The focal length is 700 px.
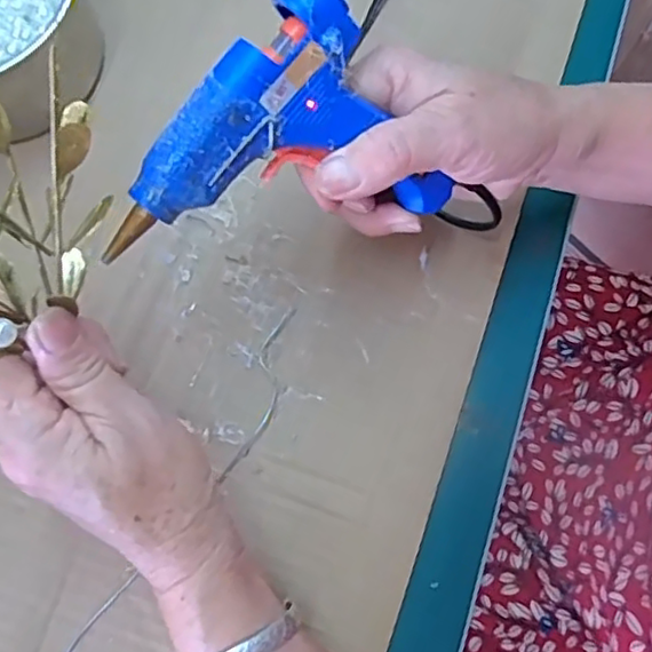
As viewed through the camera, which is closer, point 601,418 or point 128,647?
point 128,647

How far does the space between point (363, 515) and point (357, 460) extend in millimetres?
26

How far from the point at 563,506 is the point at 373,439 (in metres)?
0.199

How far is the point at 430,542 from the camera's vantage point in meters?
0.343

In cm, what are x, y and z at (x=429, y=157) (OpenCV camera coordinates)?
(3.9, -6.4, 26.1)

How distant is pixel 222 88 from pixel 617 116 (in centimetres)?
17.1

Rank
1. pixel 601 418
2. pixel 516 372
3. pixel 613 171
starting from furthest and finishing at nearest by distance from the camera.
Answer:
1. pixel 601 418
2. pixel 516 372
3. pixel 613 171

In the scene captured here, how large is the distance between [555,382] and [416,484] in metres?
0.191

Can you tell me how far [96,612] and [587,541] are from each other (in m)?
0.298

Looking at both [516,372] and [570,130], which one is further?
[516,372]

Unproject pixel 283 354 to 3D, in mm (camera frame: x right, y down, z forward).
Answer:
(-21, 14, 355)

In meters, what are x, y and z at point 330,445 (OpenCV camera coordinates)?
(0.002, 0.059, 0.345)

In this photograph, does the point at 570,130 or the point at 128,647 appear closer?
the point at 570,130

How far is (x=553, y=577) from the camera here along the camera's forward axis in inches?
18.33

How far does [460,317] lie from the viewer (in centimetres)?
35.4

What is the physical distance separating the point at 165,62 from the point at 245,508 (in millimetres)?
257

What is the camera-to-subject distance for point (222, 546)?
0.277 metres

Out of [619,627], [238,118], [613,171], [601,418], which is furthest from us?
[601,418]

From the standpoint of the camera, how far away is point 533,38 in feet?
1.410

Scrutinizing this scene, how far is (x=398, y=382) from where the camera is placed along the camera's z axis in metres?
0.351

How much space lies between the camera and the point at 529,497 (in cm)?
49.5

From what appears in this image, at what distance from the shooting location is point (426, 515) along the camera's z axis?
1.107ft

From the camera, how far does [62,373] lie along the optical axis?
0.835 feet
